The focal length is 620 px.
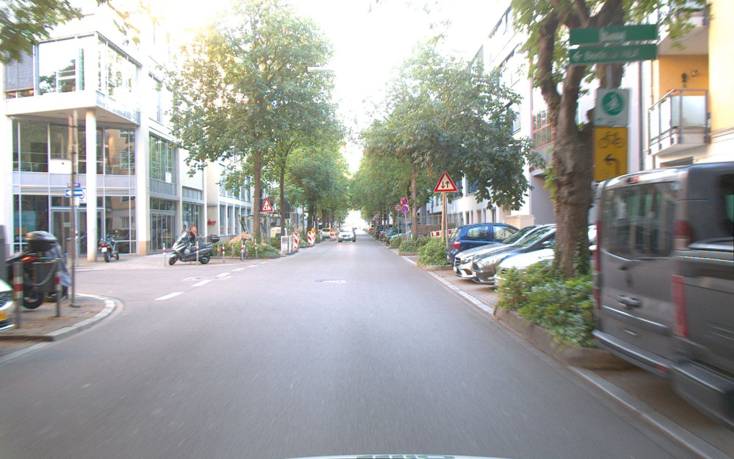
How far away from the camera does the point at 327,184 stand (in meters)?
57.7

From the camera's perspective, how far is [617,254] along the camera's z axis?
5.88m

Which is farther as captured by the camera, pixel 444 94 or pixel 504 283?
pixel 444 94

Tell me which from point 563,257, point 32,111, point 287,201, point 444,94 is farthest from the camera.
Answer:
point 287,201

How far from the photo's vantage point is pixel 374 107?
119ft

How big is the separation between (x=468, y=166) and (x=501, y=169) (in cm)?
375

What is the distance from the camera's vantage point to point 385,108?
3245 centimetres

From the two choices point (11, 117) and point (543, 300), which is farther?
point (11, 117)

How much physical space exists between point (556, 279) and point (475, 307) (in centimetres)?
278

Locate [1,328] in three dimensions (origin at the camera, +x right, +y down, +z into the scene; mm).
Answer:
(-4606, 1214, 7656)

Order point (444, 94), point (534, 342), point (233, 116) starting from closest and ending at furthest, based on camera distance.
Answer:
point (534, 342)
point (444, 94)
point (233, 116)

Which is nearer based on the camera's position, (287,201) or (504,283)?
(504,283)

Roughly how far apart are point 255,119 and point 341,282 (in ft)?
47.6

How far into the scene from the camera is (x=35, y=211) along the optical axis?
3604cm

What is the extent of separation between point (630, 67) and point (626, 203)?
3.99 m

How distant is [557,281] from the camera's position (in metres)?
8.17

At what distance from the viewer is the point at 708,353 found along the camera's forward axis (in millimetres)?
3624

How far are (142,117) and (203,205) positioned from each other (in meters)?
13.3

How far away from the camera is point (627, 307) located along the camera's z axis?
567cm

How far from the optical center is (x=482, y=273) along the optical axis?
46.8 ft

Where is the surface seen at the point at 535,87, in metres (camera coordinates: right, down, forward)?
(2.48, -2.02, 9.43)

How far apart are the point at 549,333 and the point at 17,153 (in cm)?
2929

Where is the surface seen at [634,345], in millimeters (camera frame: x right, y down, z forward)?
(2334, 1015, 5503)
